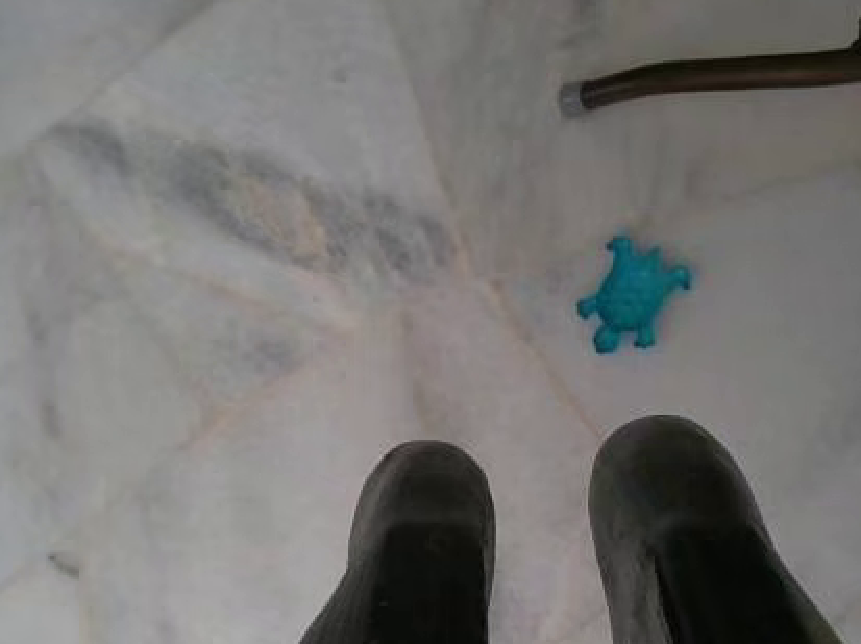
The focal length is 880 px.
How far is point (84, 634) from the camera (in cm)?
77.0
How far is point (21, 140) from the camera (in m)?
0.822
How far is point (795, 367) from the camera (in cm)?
67.4
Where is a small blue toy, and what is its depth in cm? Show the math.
Pixel: (630, 294)
Edges: (596, 348), (660, 248)
Size in pixels = √((660 - 596)² + (348 - 248)²) = 119 px
Physical size ≈ 9.4 cm
Depth = focal length · physical size / size in pixels = 880 · 9.4 / 119 = 69.5 cm
